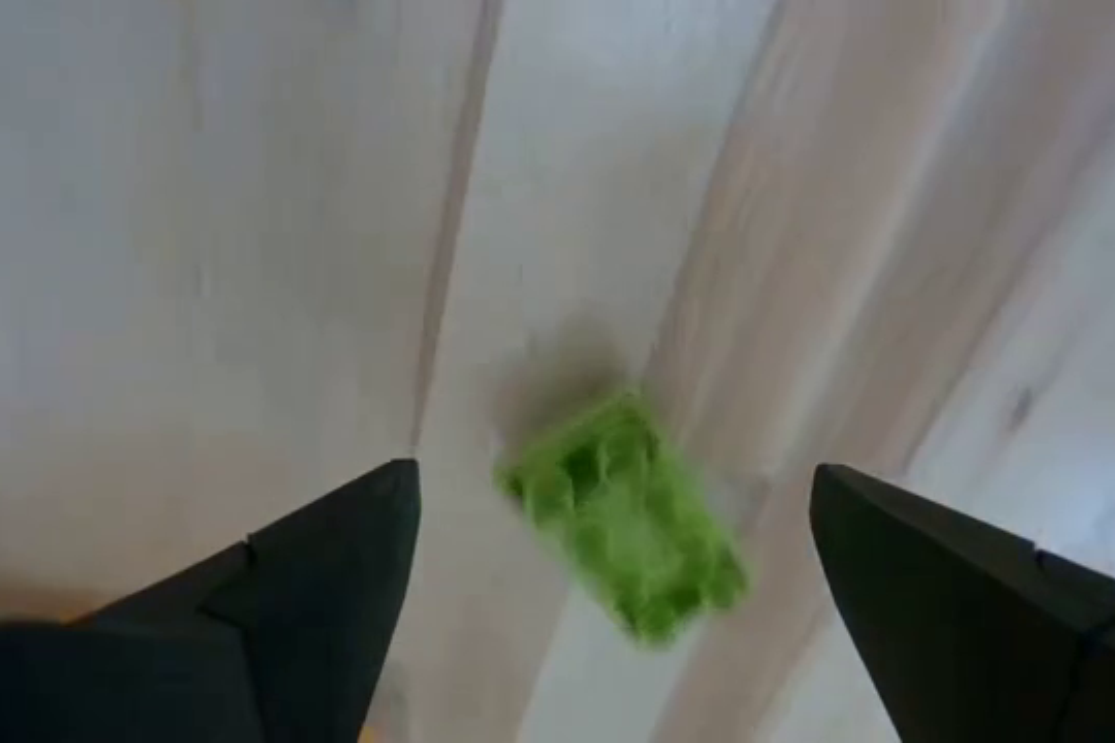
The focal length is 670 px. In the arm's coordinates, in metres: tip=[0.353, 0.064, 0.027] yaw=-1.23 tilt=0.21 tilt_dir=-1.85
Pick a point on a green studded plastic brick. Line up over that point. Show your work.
Green studded plastic brick: at (599, 483)
Spot straight below the gripper: (572, 381)
Offset right in the image ≈ 0.002 m
Offset up in the image ≈ -0.013 m
Image right, in the arm's axes = (cos(yaw), sin(yaw)) = (cos(-1.23), sin(-1.23)) = (0.334, -0.942)
Image up, in the arm's axes = (-sin(yaw), cos(yaw)) = (0.942, 0.334)
Move = offset right × image right + offset up × image up = 0.002 × (0.334, -0.942) + (-0.013) × (0.942, 0.334) = (-0.012, -0.006) m
New position = tip + move = (0.353, 0.064) + (-0.012, -0.006) = (0.341, 0.058) m
Distance to move = √((-0.012)² + (-0.006)²) = 0.013 m
Lined up already (within 0.02 m)? 0.013 < 0.02, so yes
